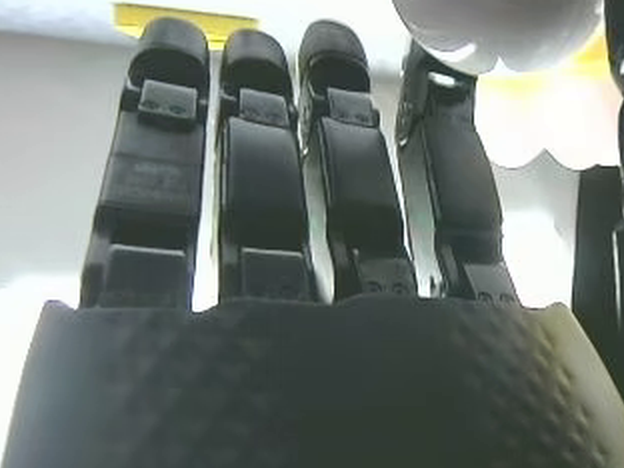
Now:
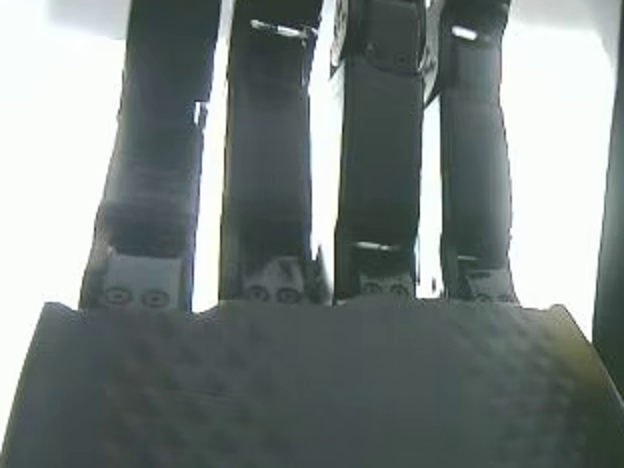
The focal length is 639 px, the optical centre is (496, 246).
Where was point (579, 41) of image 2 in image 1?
[525, 223]
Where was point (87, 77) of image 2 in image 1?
out of view
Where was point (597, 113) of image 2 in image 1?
[551, 297]
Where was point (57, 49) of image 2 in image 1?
out of view
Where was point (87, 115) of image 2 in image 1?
out of view
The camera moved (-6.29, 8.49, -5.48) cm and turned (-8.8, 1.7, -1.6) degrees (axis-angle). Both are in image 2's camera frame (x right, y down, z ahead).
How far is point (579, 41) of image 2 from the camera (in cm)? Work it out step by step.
In image 1: (525, 223)
Lens distortion: small
Corrected for the turn = (525, 223) rotated by (8.8, -1.7, 1.6) degrees = (508, 124)
Parallax in y = 124 − 41 = 83 px
Pixels from centre = 124 − 246 = -122 px
Depth = (focal length × move down − pixels from centre × move ahead) ÷ parallax = (639 × 8.49 − (-122) × (-5.48)) ÷ 83 = (5425.11 − 668.56) ÷ 83 = 4756.55 ÷ 83 = 57.3 cm
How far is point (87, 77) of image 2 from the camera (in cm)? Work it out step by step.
In image 1: out of view, so can't triangulate
Depth ≈ 33.3 cm
